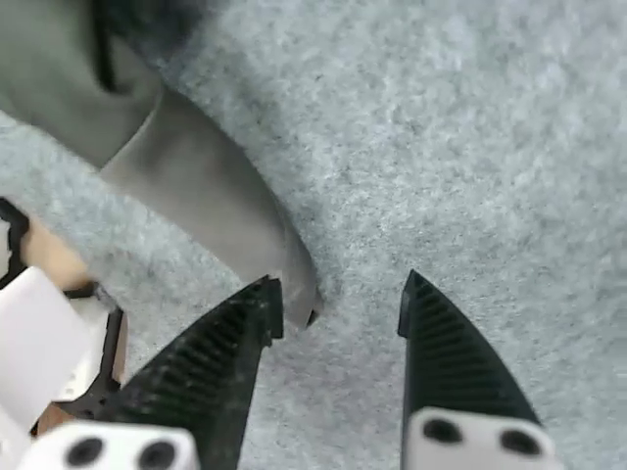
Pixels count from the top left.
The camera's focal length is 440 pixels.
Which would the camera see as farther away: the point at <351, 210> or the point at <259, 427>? The point at <259, 427>.
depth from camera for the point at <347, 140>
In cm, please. 15.8 cm.
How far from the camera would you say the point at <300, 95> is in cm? 15.2 cm.
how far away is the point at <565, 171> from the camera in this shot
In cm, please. 15.7 cm.
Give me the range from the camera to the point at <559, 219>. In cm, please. 16.5 cm.
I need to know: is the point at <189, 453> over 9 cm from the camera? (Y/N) N.
